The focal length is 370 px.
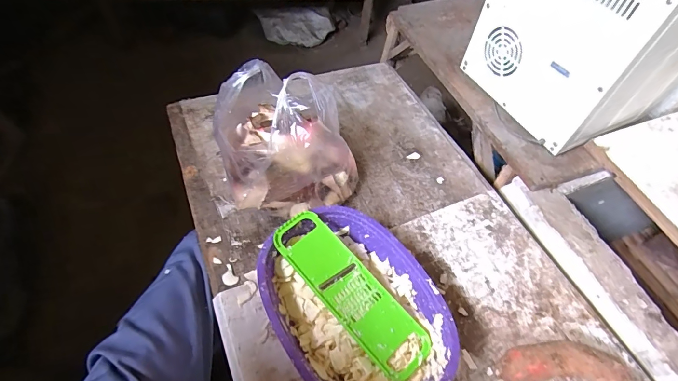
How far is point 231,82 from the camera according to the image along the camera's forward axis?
506mm

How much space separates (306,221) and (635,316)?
0.54 m

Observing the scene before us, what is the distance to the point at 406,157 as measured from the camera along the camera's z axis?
766 millimetres

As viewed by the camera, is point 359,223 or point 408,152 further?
point 408,152

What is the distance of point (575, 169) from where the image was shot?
0.74 m

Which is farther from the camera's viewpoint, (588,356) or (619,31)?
(619,31)

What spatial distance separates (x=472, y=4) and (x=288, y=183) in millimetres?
901

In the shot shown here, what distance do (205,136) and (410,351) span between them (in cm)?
55.5

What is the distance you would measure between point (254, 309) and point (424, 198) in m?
0.37

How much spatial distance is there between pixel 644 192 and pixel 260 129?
27.85 inches

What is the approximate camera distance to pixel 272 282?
21.72 inches

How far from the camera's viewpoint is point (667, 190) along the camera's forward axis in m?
0.69

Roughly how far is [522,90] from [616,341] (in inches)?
19.09

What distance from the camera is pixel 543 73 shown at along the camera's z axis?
2.352ft

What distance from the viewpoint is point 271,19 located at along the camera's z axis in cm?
199.9

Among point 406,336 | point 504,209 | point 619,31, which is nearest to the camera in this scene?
point 406,336

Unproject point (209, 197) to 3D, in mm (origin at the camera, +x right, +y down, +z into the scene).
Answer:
(-232, 13, 673)

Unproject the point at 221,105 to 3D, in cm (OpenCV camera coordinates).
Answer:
(-16.6, -11.9, 52.8)

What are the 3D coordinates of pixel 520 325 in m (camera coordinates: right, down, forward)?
(0.281, 0.210, 0.582)

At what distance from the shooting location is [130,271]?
120.1 centimetres

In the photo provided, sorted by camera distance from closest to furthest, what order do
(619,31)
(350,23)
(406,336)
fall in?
(406,336), (619,31), (350,23)

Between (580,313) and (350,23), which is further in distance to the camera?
(350,23)

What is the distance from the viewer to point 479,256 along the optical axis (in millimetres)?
648
